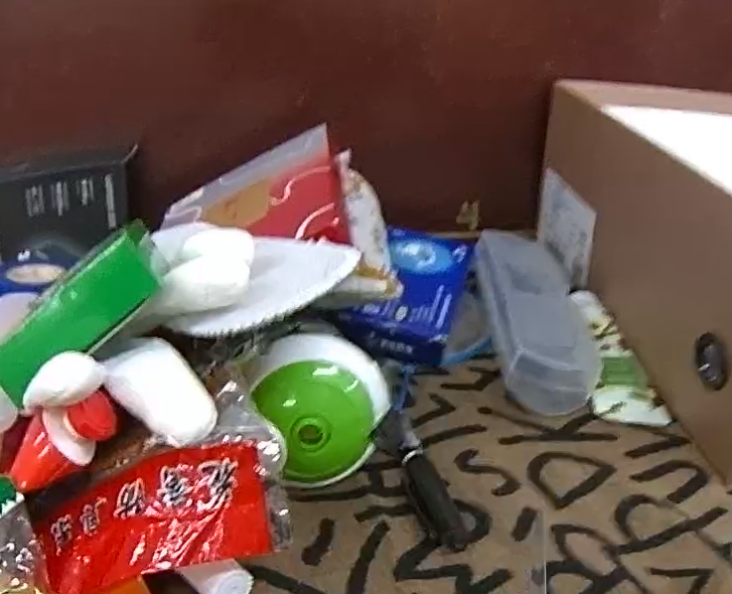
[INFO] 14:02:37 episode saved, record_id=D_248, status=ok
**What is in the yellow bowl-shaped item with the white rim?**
It's green inside, not yellow, and looks empty.

**depth from camera for the frosted oblong plastic case at x=538, y=329
In metres, please.**
approx. 0.348 metres

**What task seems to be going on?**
Possibly sorting or picking items from a cluttered pile, though no action is clearly shown.

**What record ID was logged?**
D_248

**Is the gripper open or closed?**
Can't tell; no gripper is clearly visible.

